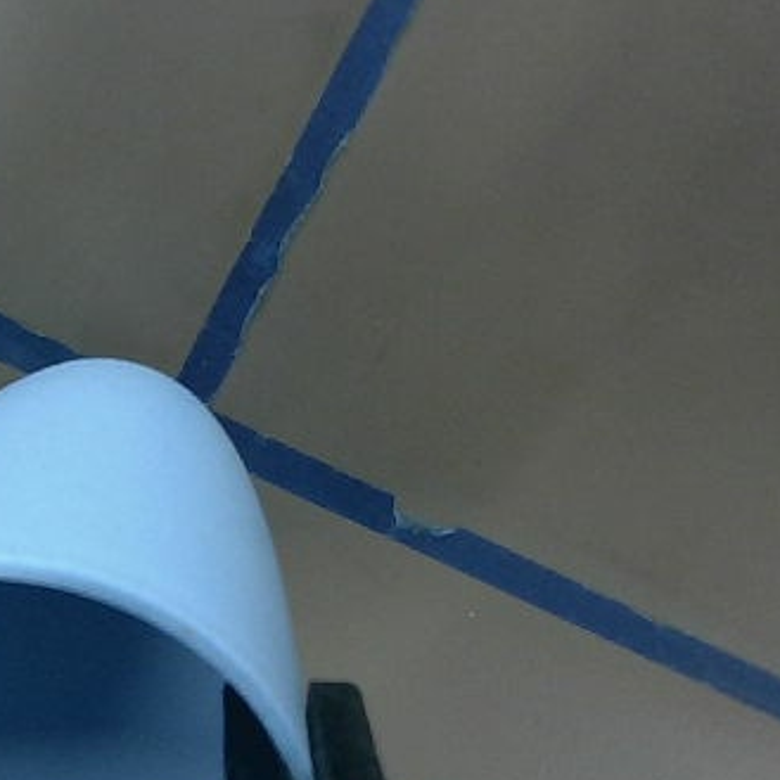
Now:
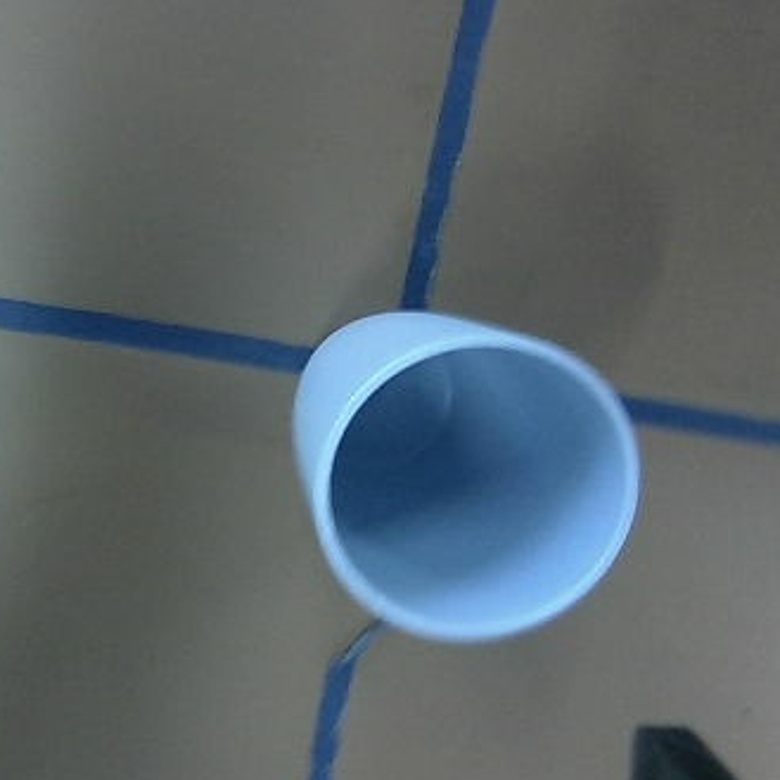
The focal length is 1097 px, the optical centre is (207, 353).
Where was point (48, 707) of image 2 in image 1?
out of view
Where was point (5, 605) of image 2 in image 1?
out of view
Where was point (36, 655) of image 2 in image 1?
out of view
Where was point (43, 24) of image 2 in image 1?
out of view
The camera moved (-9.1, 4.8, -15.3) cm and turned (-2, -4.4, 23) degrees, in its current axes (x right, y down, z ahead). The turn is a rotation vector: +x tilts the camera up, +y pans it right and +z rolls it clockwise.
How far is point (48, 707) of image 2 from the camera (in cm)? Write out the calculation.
Same point in image 1: out of view, so can't triangulate
Depth by eye ≈ 43.6 cm
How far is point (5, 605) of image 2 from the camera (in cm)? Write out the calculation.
Same point in image 1: out of view, so can't triangulate
Depth by eye ≈ 42.4 cm
